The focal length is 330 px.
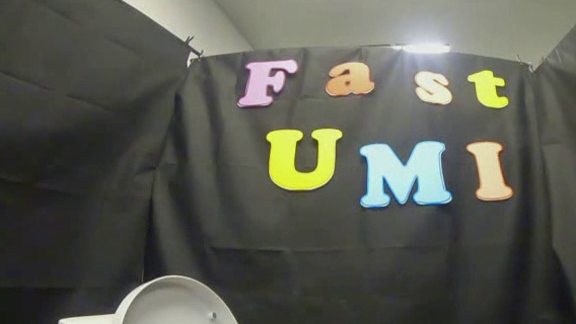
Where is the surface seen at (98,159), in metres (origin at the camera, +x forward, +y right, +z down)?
(1.212, -0.782, -0.063)

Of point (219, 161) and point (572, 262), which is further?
point (219, 161)

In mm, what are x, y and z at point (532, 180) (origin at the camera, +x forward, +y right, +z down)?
(1138, 1025, 39)

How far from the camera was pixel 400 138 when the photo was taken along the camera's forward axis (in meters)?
1.45

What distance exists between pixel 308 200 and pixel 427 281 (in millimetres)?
605

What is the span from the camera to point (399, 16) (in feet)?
8.68

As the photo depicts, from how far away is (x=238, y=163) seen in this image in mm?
1491

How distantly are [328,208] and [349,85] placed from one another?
797 mm

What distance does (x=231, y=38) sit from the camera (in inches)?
121.41

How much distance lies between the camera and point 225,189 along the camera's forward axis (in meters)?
1.43

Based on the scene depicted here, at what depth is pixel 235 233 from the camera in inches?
52.07

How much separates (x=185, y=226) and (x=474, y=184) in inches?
49.44

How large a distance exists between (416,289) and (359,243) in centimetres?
30.1

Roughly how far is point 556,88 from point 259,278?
1670 millimetres

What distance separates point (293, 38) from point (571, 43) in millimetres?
2672

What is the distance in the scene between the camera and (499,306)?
95.6 cm

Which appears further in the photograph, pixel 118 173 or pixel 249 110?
pixel 249 110

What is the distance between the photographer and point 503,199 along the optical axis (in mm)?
1178

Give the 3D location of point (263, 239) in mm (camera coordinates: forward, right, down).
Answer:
(1294, -105, 347)

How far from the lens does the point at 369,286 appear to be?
1121mm

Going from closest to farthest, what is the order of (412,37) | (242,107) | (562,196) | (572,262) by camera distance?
1. (572,262)
2. (562,196)
3. (242,107)
4. (412,37)

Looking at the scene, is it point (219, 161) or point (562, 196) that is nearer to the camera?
point (562, 196)

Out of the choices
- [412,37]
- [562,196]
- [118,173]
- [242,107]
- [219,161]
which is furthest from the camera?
[412,37]
